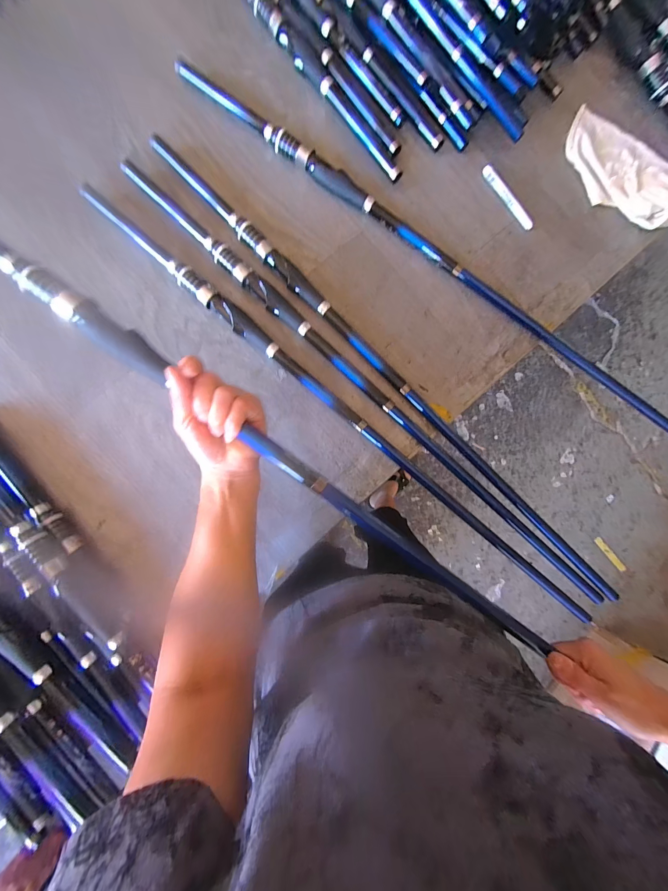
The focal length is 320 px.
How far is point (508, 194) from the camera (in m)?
0.514
